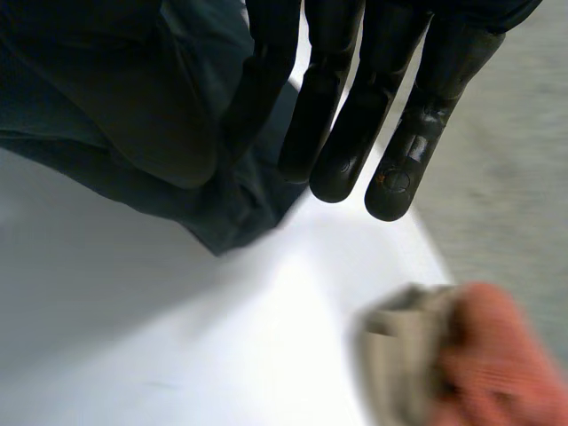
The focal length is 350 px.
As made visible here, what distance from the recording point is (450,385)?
264 millimetres

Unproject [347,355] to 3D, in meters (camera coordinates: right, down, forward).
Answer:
(0.055, 0.120, 0.287)

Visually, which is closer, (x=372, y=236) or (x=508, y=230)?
(x=372, y=236)

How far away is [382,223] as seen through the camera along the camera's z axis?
19.34 inches

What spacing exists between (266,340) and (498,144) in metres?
0.533

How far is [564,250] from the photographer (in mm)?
551

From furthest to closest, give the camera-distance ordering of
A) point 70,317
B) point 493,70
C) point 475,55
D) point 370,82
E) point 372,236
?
point 493,70 > point 372,236 > point 70,317 > point 370,82 > point 475,55

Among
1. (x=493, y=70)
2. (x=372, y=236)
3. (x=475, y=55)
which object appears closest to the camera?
(x=475, y=55)

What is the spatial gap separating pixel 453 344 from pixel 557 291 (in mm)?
426

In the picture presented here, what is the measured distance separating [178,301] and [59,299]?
0.060m

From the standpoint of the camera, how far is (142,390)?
16.1 cm

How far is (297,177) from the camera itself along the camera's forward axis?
0.427 ft

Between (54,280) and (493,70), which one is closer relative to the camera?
(54,280)

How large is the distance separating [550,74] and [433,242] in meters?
0.319

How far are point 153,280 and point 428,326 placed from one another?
0.713 feet

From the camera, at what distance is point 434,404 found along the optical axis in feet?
0.850

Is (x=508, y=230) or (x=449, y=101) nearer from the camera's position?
(x=449, y=101)

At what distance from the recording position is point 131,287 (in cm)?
17.9

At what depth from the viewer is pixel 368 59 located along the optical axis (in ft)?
0.391

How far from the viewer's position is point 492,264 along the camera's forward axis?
1.996ft

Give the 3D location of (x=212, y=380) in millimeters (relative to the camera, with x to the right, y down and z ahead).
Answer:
(-37, 92, 189)

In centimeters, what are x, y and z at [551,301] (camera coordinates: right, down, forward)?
(44.9, 15.1, 57.4)
